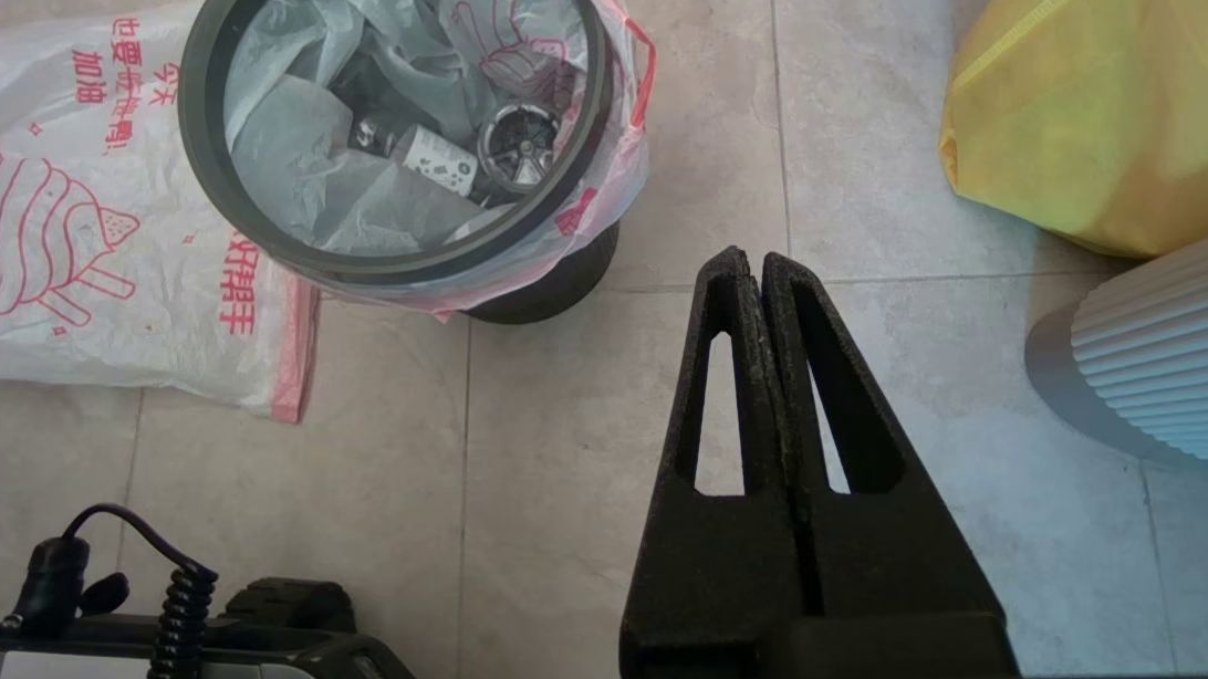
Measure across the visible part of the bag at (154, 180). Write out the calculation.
Actual size ≈ 34.6 cm
Edge pixels: (154, 10), (154, 385)
Size in pixels = 385 - 10 = 375 px
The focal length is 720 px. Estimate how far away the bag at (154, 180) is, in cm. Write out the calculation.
Distance from the camera = focal length * actual size / size in pixels = 720 * 34.6 / 375 = 66.4 cm
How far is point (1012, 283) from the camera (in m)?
0.677
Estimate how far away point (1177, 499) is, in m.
0.634
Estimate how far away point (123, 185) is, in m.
0.634
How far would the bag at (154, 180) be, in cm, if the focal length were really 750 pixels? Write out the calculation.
Distance from the camera = focal length * actual size / size in pixels = 750 * 34.6 / 375 = 69.2 cm
